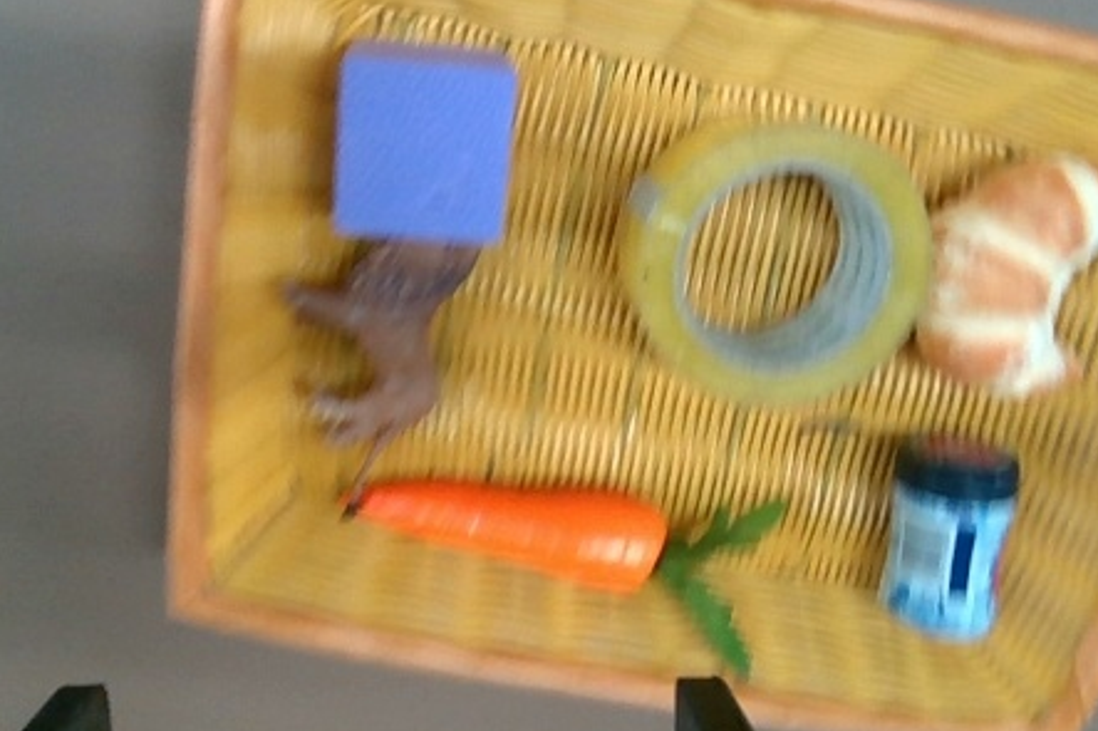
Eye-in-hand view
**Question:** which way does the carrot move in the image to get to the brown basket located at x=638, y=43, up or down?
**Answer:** Up.

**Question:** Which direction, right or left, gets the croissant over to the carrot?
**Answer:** Left.

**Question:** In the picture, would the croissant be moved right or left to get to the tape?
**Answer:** Left.

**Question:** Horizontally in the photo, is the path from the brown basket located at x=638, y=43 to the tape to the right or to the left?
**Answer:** Right.

